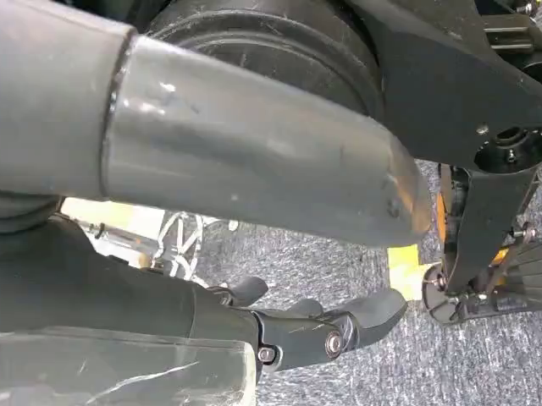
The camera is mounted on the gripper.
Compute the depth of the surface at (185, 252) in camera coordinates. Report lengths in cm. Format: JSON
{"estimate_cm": 142.5}
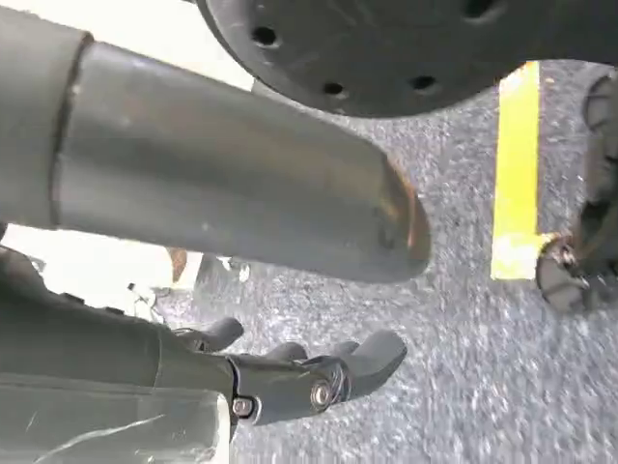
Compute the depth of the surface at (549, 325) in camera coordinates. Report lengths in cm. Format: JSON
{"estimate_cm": 58.4}
